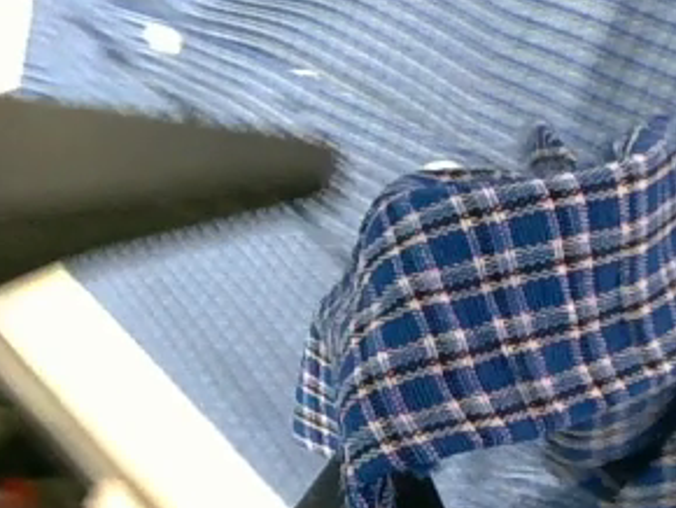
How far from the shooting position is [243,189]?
128mm

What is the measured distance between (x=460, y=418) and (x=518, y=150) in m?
0.225

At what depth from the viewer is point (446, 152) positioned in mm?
345

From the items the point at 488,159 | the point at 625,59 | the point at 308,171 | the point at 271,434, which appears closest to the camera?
the point at 308,171

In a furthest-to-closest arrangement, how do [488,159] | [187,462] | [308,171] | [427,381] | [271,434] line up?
[187,462]
[271,434]
[488,159]
[308,171]
[427,381]

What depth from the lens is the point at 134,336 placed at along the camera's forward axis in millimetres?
472

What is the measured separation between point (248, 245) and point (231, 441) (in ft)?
0.289

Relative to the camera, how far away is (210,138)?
139 mm

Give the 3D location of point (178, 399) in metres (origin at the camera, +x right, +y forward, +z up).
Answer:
(-0.081, 0.469, -0.074)

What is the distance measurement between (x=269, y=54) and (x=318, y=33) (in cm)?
2.9

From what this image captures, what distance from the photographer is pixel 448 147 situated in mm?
345

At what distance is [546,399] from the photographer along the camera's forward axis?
11.1 cm

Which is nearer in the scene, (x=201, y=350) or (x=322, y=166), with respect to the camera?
(x=322, y=166)

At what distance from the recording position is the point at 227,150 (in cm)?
13.5

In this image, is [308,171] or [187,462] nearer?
[308,171]

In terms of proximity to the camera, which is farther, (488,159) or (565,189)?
(488,159)

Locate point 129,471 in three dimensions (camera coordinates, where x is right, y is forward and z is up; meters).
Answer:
(-0.114, 0.503, -0.120)

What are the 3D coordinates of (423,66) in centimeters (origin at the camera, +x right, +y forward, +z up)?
(3.3, 35.3, 7.1)

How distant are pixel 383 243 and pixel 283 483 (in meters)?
0.288

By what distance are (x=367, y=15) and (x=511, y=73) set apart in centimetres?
7.5

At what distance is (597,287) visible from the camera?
0.368 ft

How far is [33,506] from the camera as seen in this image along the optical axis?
55.9 centimetres

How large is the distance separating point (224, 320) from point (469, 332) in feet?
1.074
